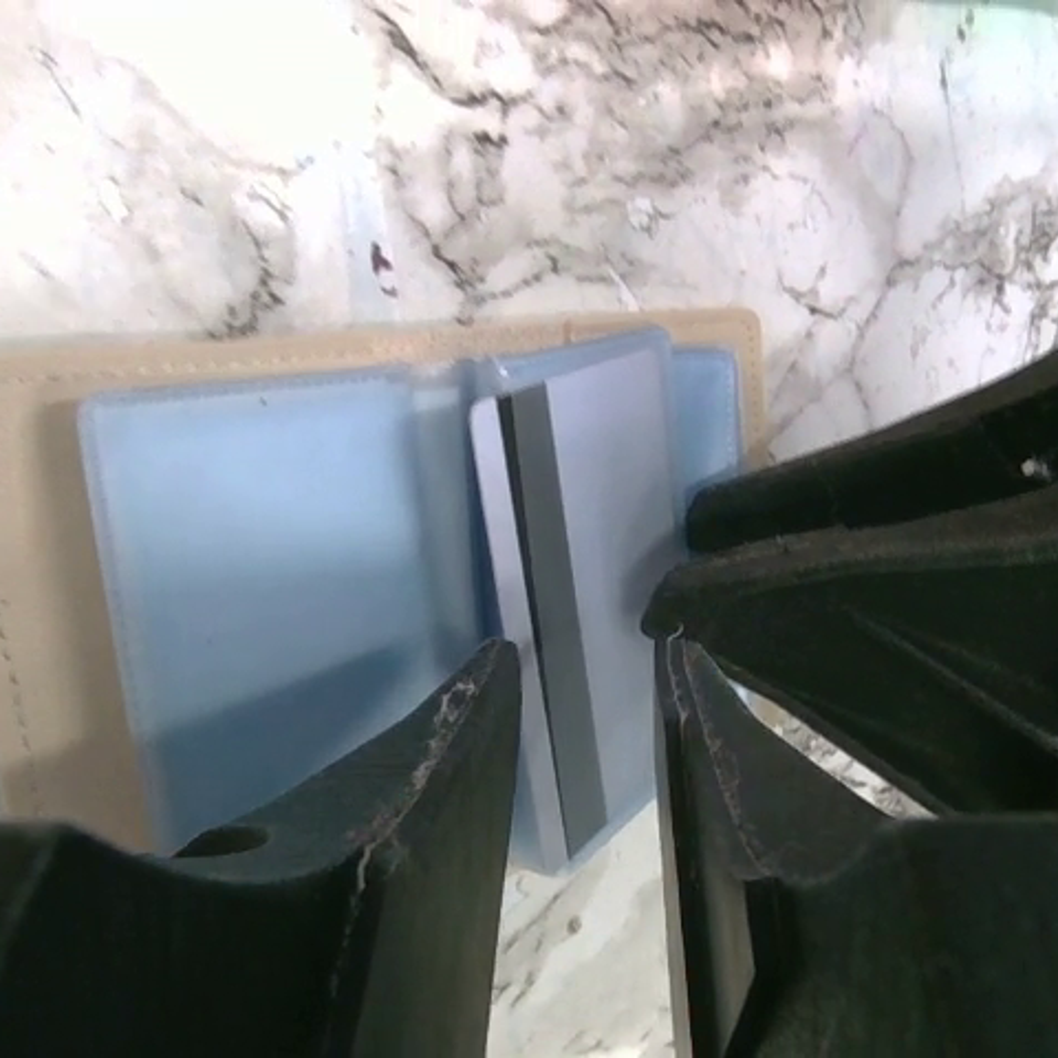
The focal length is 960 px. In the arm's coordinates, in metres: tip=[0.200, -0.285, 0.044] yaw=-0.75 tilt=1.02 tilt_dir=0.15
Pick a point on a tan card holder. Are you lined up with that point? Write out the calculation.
Tan card holder: pixel (1, 397)
Where the gripper would land if lowered straight down: (463, 627)
Error right in the image ≈ -0.069 m
Error up in the image ≈ 0.040 m
Image right, in the arm's axes = (cos(yaw), sin(yaw)) = (cos(-0.75), sin(-0.75)) = (0.732, -0.682)
Image up, in the arm's axes = (-sin(yaw), cos(yaw)) = (0.682, 0.732)
Move = error right × image right + error up × image up = -0.069 × (0.732, -0.682) + 0.040 × (0.682, 0.732) = (-0.023, 0.076) m
Goal = tip + move = (0.200, -0.285) + (-0.023, 0.076) = (0.177, -0.209) m
Distance to move = √((-0.023)² + 0.076²) = 0.079 m
Lined up (within 0.02 m)? 0.079 ≥ 0.02, so no
